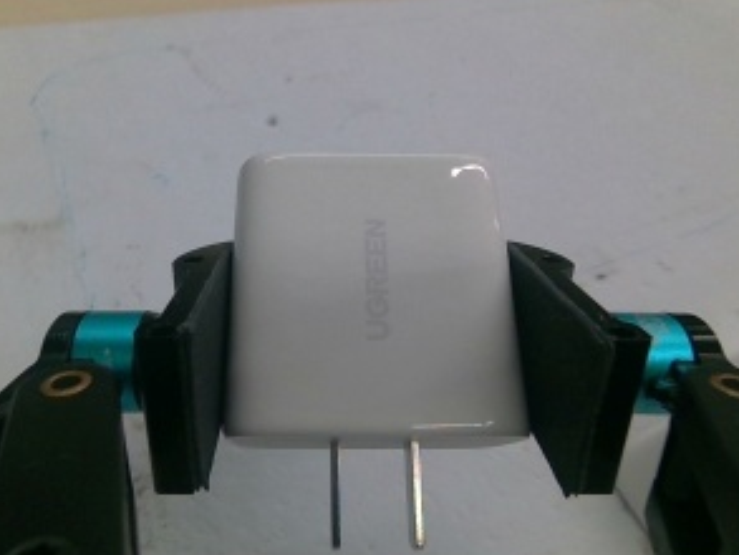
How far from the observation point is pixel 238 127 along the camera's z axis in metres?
0.233

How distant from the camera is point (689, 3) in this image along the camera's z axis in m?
0.408

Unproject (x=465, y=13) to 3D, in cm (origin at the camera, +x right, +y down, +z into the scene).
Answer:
(5.7, -15.8, 33.5)

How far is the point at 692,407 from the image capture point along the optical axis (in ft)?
0.233

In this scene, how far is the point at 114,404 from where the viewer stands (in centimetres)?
6.3

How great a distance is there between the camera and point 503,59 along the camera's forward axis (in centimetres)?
31.1

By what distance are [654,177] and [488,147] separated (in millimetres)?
82

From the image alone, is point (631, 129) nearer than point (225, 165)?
No

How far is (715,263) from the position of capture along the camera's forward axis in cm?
24.4

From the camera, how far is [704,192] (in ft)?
0.897

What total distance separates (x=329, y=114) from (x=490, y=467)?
165 mm

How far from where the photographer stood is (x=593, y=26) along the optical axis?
1.173ft

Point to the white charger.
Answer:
[369, 301]

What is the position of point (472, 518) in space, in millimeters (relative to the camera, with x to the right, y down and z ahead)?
(29, 68, 157)

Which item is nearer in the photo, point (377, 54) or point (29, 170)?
point (29, 170)

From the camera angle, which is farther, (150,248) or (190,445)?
(150,248)

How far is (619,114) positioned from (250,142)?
196 mm
